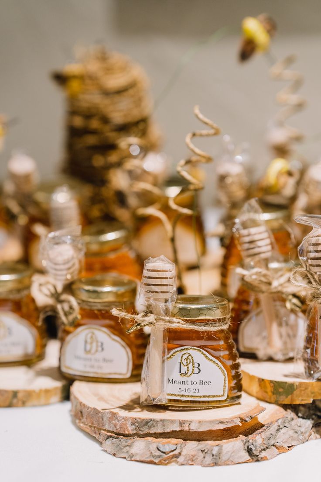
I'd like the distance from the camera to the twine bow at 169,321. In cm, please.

50.1

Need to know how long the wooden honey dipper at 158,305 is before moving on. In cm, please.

8.0

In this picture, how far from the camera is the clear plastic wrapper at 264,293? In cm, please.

55.3

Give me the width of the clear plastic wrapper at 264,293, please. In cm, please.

3.5

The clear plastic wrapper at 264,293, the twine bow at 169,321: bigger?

clear plastic wrapper

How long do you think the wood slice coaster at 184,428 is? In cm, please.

13.1

